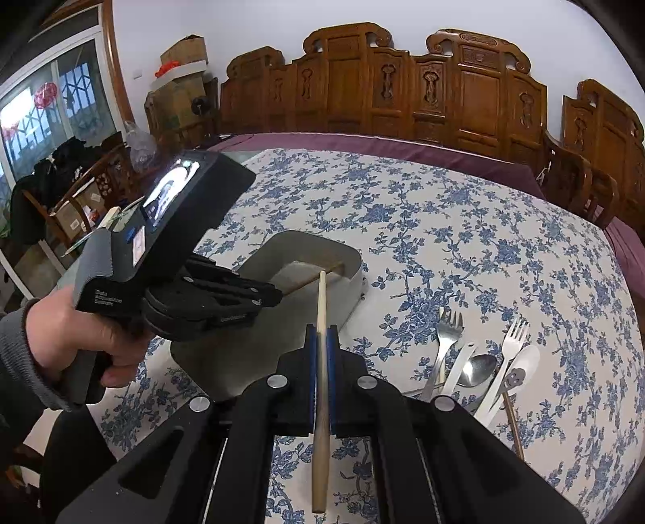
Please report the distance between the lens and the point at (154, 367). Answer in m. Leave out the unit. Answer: 0.246
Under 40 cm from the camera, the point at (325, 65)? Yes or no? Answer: No
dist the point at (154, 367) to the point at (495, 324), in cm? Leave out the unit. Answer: 42.2
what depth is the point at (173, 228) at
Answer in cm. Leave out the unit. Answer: 10.7
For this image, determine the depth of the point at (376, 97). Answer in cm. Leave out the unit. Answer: 102.1
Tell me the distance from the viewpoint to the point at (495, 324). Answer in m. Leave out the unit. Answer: 0.236
